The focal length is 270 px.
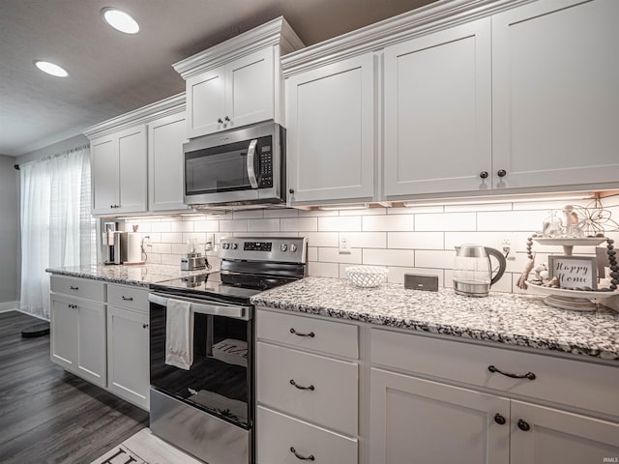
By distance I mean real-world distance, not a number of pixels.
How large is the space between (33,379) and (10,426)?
29.1 inches

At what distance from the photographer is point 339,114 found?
1493 millimetres

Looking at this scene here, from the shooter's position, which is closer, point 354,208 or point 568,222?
point 568,222

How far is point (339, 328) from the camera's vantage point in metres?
1.14

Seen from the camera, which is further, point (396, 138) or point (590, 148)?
point (396, 138)

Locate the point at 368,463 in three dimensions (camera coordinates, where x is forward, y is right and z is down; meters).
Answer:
(1.11, 0.24, 0.95)

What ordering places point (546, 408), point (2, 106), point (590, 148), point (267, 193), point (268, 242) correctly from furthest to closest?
point (2, 106)
point (268, 242)
point (267, 193)
point (590, 148)
point (546, 408)

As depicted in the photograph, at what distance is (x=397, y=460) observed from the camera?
1.05m

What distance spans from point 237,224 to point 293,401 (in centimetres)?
141

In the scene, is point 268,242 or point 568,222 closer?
point 568,222

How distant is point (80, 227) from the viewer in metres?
3.54

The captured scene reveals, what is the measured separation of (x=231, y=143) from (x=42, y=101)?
2485mm

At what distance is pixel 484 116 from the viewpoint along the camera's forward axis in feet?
3.89

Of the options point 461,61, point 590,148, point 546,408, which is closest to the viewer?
point 546,408

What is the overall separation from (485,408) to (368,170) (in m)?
1.09

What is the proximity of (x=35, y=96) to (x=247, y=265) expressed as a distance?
2702mm

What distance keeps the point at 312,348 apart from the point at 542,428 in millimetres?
800

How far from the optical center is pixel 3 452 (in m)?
1.57

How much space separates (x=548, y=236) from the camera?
1177 mm

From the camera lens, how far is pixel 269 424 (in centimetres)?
132

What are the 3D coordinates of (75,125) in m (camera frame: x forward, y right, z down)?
(3.34, -2.88, -1.32)

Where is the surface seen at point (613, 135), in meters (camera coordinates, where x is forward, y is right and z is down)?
(0.99, 1.12, -0.35)

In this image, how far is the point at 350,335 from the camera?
44.2 inches
